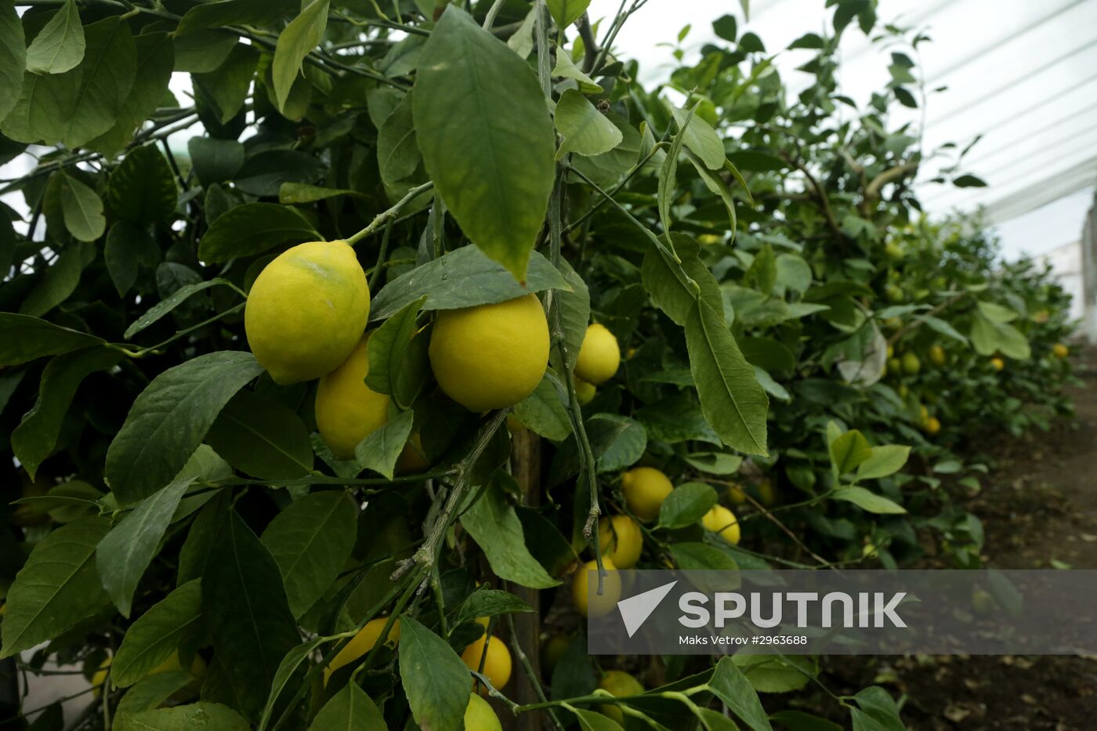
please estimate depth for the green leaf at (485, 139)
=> 32.7 centimetres
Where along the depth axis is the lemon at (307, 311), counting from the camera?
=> 41.5 centimetres
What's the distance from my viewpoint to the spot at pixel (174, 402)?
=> 43.8 centimetres
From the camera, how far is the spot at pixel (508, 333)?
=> 42.5 centimetres
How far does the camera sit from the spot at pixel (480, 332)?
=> 42.0 centimetres
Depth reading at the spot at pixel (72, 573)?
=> 50.4 centimetres
